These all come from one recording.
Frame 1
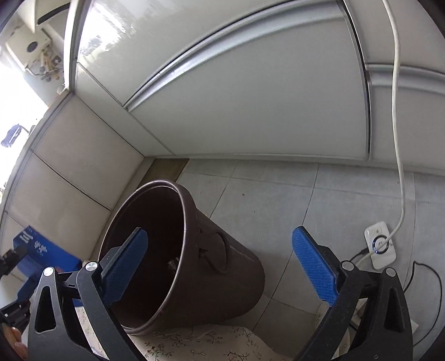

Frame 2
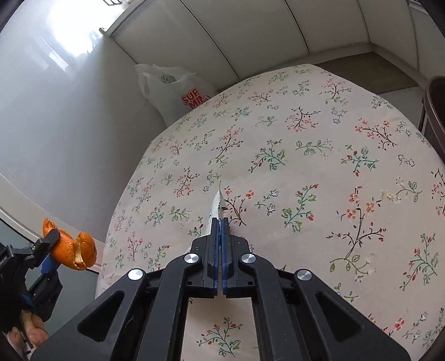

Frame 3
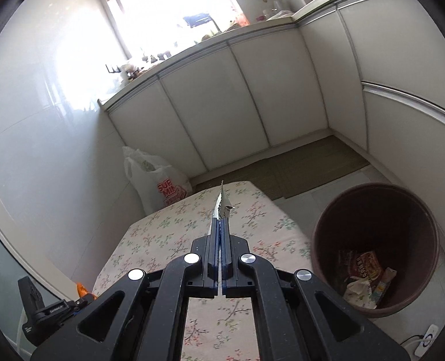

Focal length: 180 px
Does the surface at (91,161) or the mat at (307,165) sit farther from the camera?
mat at (307,165)
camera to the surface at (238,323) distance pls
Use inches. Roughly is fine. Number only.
9
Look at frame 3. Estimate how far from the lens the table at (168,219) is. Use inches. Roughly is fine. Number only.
21
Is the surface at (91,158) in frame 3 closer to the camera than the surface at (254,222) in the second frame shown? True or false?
false
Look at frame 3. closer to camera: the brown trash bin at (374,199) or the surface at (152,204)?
brown trash bin at (374,199)
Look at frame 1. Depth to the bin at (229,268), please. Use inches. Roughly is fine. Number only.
9
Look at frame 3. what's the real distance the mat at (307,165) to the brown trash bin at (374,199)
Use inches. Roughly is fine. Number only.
25
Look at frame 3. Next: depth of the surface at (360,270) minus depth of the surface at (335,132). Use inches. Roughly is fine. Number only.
-24
